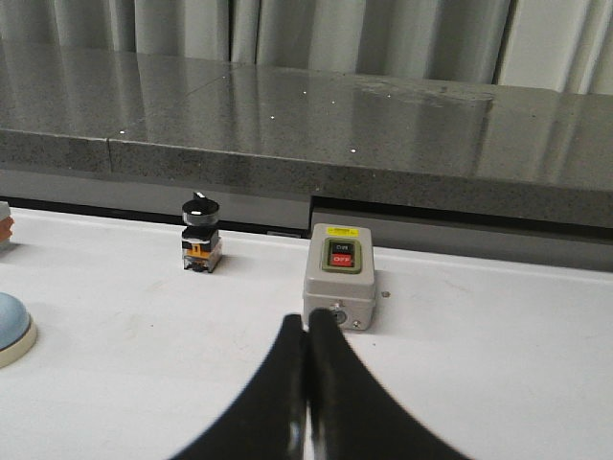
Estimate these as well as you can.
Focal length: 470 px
Operator: Is point (39, 211) or point (87, 424) the nearer one? Reply in plain English.
Robot: point (87, 424)
Operator: Of the two, point (273, 350) and point (427, 18), which is closest to the camera? Reply in plain English.
Robot: Looks like point (273, 350).
Operator: what depth is point (246, 273) at
Reply in plain English.
Robot: 18.4 inches or so.
Operator: How far is point (148, 164) from me, looking through this camera? Reply in plain English.
Robot: Roughly 20.1 inches from the viewpoint.
Operator: How far off is point (101, 166) from whoever took this picture? Reply in plain English.
Robot: Point (101, 166) sits about 20.4 inches away.
